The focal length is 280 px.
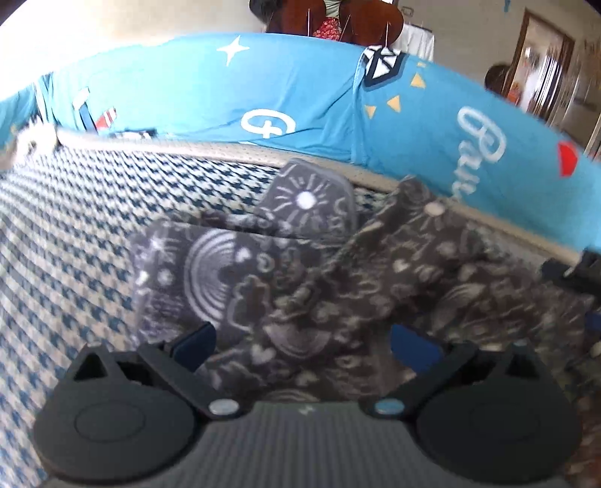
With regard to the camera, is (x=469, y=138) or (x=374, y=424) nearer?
(x=374, y=424)

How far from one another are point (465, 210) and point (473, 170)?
58 millimetres

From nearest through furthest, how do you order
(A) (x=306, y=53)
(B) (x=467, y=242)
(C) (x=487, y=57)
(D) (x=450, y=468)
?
1. (D) (x=450, y=468)
2. (B) (x=467, y=242)
3. (A) (x=306, y=53)
4. (C) (x=487, y=57)

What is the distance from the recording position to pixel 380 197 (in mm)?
327

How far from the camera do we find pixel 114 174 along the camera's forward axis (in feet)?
1.02

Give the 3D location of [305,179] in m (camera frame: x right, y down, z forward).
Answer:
(-0.002, -0.068, 0.240)

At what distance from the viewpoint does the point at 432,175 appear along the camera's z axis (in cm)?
33.8

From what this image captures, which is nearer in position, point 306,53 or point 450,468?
point 450,468

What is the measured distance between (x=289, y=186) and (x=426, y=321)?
0.536ft

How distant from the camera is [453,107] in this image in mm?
293

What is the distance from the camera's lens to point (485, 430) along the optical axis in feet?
0.14

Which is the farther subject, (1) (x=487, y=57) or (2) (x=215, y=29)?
(1) (x=487, y=57)

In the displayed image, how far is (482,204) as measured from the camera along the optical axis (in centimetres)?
33.9

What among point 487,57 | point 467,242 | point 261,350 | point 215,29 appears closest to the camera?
point 261,350

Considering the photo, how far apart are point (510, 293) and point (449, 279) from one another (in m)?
0.06

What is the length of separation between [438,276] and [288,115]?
280 mm

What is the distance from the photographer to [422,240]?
20.6 centimetres

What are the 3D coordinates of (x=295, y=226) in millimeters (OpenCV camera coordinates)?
(-10, -26, 236)

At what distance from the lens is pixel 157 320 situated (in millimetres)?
168

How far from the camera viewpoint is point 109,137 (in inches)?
14.53

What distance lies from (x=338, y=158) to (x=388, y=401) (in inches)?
13.29

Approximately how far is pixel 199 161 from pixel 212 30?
127.0 centimetres

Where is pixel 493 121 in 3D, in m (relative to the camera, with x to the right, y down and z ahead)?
(0.254, -0.186, 0.286)
